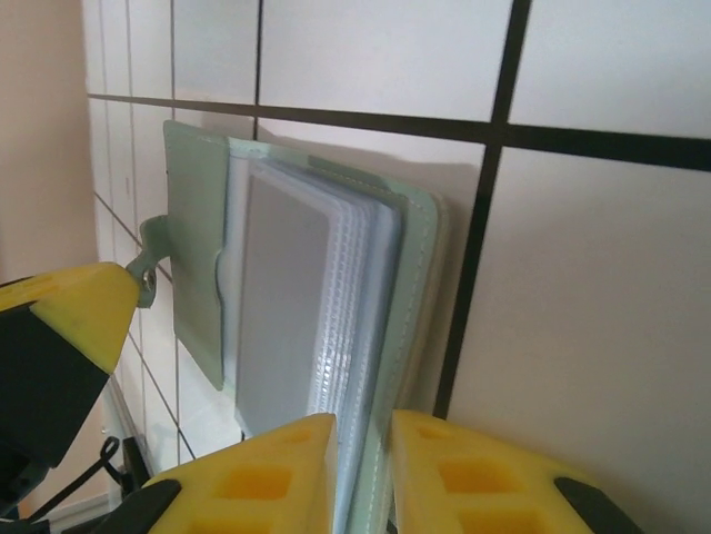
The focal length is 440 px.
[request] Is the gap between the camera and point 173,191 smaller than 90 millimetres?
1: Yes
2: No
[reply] 2: No
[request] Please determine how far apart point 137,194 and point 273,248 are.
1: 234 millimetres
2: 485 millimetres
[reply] 1: 234 millimetres
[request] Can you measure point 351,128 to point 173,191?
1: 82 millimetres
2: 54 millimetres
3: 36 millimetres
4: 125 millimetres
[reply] 4: 125 millimetres
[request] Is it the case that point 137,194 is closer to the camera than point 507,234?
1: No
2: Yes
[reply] 1: No
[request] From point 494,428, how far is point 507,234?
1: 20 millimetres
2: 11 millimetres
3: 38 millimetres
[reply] 3: 38 millimetres
